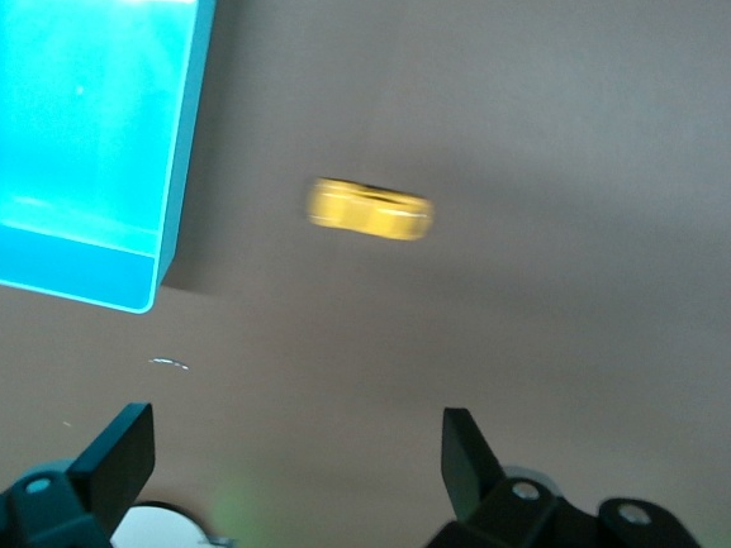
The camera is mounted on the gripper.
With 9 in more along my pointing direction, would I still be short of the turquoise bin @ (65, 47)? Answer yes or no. yes
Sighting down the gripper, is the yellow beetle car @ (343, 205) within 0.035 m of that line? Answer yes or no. no
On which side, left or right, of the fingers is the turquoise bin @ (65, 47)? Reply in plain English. To bring the tool in line with the turquoise bin @ (65, 47), nudge it left.
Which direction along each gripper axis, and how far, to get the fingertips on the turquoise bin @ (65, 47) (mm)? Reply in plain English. Measured from the fingertips in the end effector's frame, the turquoise bin @ (65, 47) lies 236 mm to the left, 225 mm up and 309 mm forward.
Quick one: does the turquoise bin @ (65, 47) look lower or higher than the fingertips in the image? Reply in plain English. The turquoise bin @ (65, 47) is higher in the image.
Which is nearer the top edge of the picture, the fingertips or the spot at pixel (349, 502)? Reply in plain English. The fingertips are nearer the top of the picture than the spot at pixel (349, 502).
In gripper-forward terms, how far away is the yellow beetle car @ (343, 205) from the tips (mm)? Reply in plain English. Looking down the gripper's axis, the fingertips are behind the yellow beetle car @ (343, 205) by 345 mm.
